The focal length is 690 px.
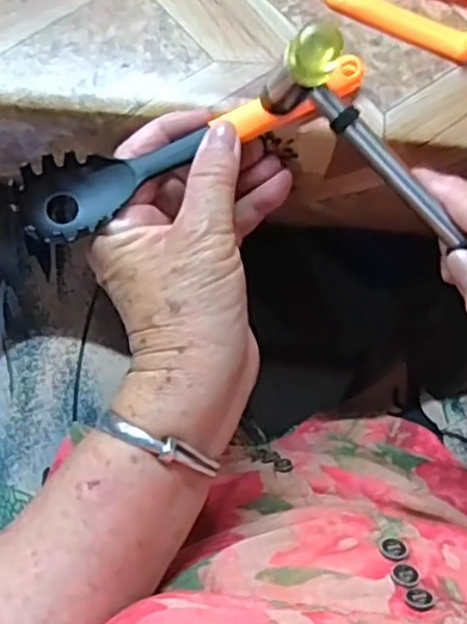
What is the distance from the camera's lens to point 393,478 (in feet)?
1.33

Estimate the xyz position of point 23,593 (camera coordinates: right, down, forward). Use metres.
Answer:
(-0.079, 0.106, 0.252)

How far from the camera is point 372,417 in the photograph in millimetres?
488

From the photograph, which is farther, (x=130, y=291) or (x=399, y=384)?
(x=399, y=384)

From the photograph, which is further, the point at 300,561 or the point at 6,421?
the point at 6,421

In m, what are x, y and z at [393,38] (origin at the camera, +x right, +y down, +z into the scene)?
(0.077, -0.132, 0.343)

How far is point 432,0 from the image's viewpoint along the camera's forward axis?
1.145 feet

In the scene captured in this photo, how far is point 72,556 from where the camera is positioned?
0.844 ft

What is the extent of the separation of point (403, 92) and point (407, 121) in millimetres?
15

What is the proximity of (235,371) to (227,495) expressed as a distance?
0.11 metres

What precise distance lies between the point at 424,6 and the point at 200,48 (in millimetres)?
113

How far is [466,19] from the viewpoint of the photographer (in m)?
0.35

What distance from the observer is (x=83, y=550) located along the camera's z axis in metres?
0.26

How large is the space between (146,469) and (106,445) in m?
0.02

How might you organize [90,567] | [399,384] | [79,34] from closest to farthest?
1. [90,567]
2. [79,34]
3. [399,384]

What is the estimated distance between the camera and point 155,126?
316 mm

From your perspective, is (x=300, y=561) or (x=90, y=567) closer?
(x=90, y=567)

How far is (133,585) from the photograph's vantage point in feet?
0.90

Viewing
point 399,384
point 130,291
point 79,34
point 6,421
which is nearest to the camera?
point 130,291

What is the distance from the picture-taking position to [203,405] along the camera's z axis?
27.9cm

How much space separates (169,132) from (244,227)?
0.06 metres

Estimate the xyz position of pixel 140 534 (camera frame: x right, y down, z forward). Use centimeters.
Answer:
(-3.7, 8.9, 27.0)

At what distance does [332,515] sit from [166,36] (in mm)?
240
